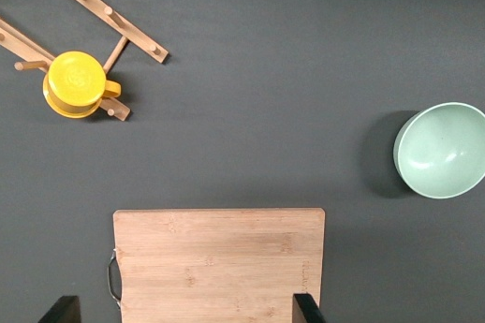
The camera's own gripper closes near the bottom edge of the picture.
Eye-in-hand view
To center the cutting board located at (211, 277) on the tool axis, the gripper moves 1.0 centimeters to the right and 13.2 centimeters down.
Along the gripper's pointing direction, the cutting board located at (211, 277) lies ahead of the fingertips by 41.6 centimeters.
